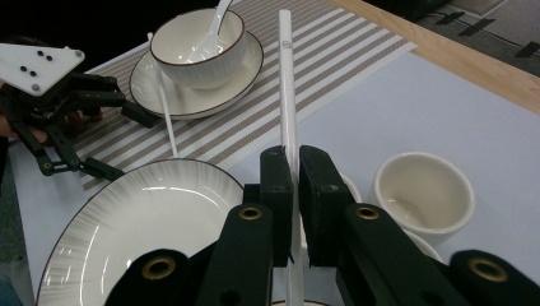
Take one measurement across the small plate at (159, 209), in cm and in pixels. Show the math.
Real span ≈ 17.1 cm
Edges: (42, 278), (229, 175)
Span in the image = √((229 - 42)² + (278 - 175)²) = 213 px
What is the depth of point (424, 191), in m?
0.222
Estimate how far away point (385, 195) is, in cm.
22.9
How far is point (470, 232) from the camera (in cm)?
23.3
